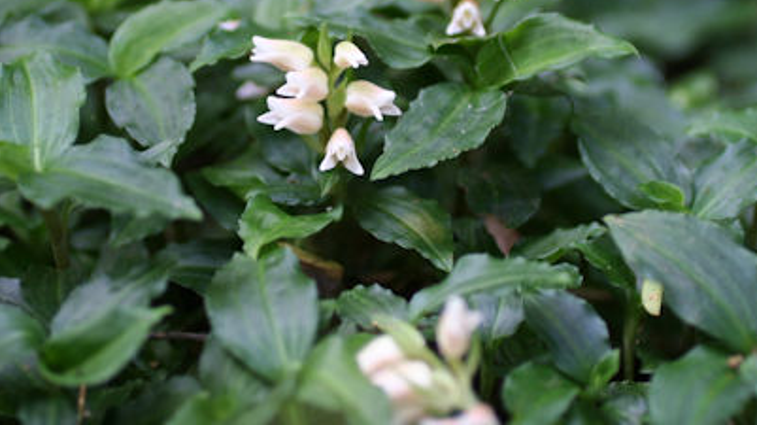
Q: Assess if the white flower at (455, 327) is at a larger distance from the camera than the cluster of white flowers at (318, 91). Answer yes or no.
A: no
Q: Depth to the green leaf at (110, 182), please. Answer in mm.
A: 260
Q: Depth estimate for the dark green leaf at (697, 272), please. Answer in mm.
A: 259
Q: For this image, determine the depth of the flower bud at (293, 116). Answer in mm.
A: 281
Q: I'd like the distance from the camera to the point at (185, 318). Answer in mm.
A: 297
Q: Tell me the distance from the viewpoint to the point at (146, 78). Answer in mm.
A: 302
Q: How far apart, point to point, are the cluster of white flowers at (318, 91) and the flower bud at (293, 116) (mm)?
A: 7
